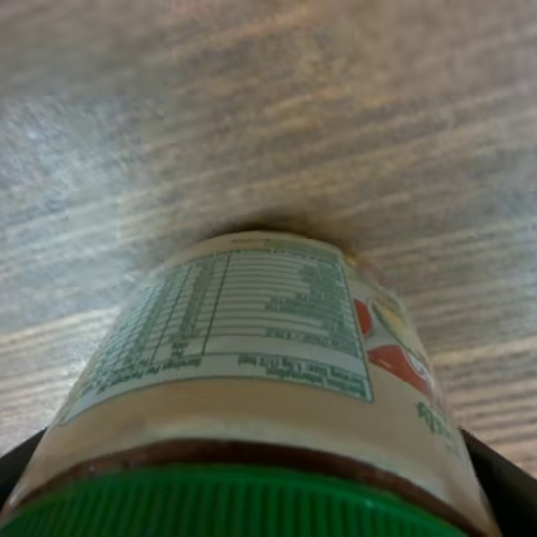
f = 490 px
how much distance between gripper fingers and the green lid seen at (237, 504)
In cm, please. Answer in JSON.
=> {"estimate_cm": 4.6}
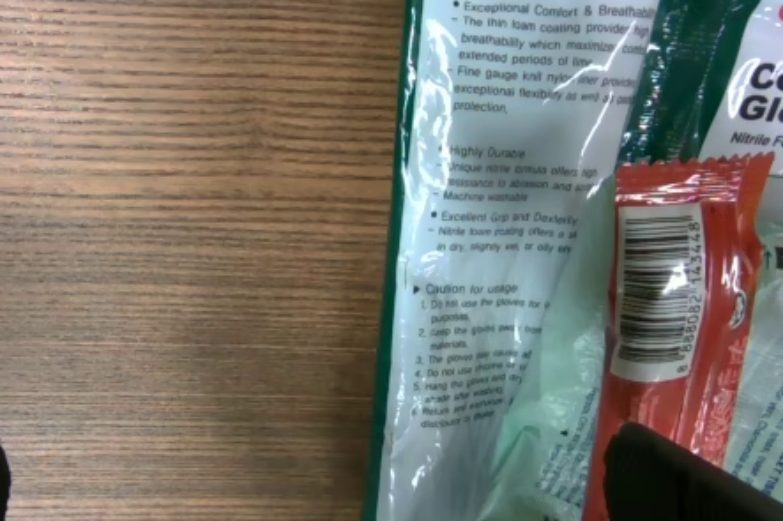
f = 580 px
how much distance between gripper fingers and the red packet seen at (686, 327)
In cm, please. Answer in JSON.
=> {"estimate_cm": 7.3}
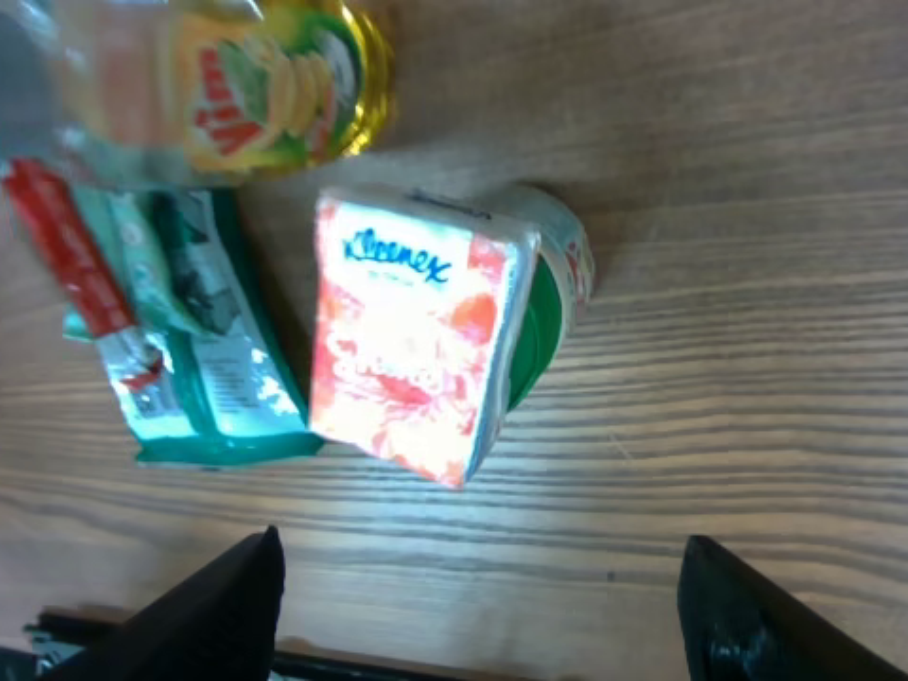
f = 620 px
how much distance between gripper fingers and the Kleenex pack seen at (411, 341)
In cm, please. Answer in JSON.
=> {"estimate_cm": 7.4}
